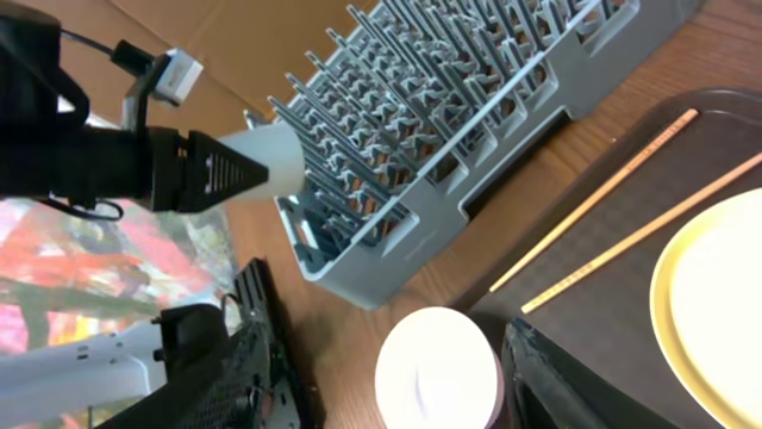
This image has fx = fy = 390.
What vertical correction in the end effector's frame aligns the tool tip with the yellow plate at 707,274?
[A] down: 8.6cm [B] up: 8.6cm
A
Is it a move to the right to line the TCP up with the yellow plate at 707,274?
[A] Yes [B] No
A
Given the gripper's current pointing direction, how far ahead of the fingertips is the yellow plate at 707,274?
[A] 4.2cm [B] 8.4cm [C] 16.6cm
C
